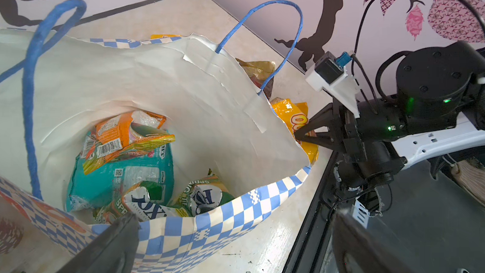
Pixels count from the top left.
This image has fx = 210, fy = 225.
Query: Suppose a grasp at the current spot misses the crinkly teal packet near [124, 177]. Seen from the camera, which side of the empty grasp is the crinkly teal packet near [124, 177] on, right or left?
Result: Left.
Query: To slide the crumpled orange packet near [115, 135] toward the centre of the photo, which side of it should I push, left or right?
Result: Left.
